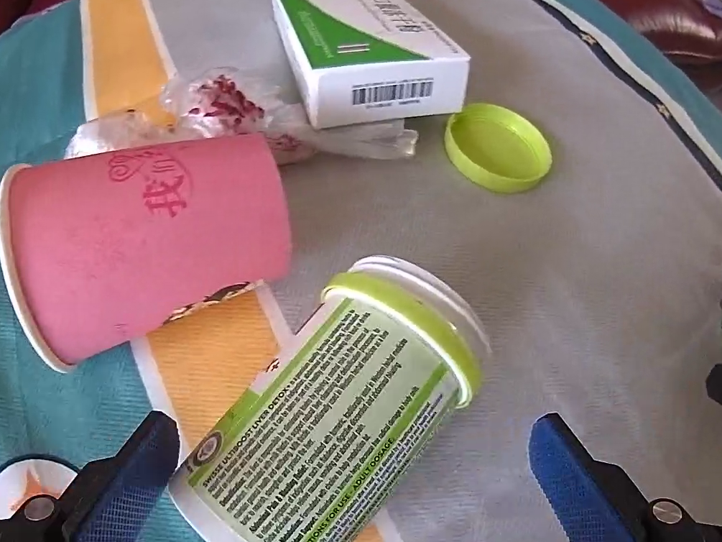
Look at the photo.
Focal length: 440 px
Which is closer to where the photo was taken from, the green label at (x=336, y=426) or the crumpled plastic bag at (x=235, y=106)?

the green label

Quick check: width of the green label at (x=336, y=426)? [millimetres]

42 mm

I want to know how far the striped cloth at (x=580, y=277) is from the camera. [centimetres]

18.4 cm

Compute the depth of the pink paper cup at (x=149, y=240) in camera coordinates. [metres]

0.111 m

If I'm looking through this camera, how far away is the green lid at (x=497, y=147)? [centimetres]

21.2 cm

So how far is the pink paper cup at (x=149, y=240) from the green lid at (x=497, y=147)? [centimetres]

17.7 cm

